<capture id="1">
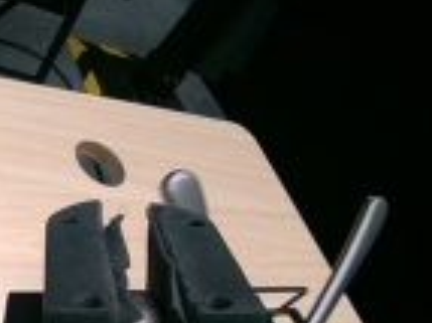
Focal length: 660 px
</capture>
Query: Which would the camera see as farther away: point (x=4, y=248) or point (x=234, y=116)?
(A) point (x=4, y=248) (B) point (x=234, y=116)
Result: (B) point (x=234, y=116)
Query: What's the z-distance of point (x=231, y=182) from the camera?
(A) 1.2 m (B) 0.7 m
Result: (B) 0.7 m
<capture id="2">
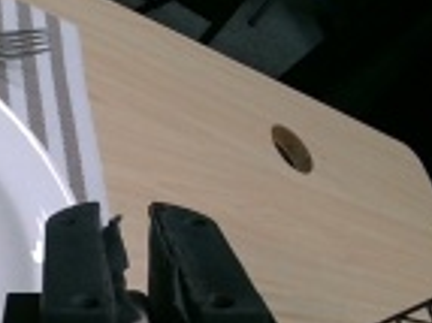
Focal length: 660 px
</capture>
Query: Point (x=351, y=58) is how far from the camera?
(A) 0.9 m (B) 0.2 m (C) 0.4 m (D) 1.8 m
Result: (D) 1.8 m
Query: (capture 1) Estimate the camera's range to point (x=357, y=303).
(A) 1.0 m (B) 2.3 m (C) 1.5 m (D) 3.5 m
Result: (C) 1.5 m
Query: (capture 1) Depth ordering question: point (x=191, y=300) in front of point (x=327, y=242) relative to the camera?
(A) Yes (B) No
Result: (A) Yes
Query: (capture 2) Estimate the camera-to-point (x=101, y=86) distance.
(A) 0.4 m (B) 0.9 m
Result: (A) 0.4 m
